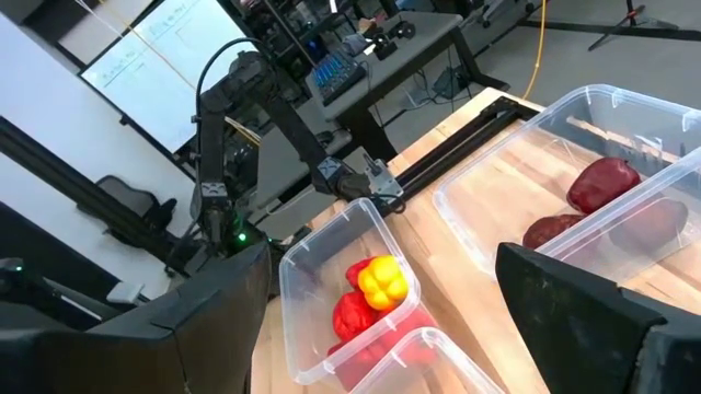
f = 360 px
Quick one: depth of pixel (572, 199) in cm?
Roughly 48 centimetres from the viewpoint.

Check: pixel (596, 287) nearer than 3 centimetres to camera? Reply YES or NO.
NO

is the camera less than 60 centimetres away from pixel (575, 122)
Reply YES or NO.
YES

